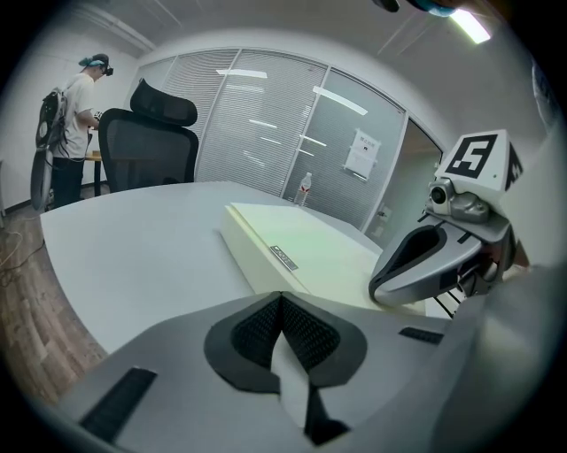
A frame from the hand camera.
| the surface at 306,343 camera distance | 7.1 cm |
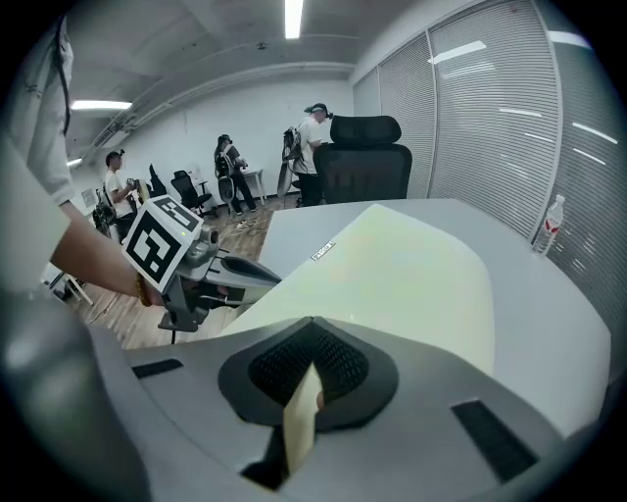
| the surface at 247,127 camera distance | 240.0 cm |
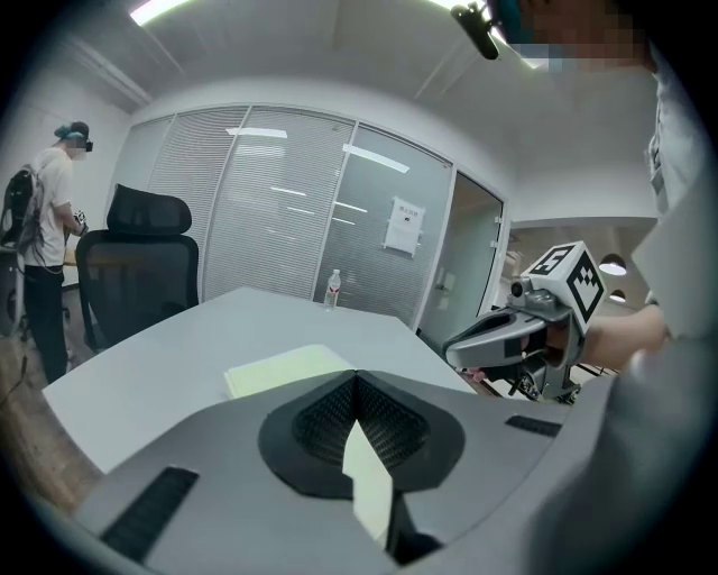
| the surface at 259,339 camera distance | 46.6 cm |
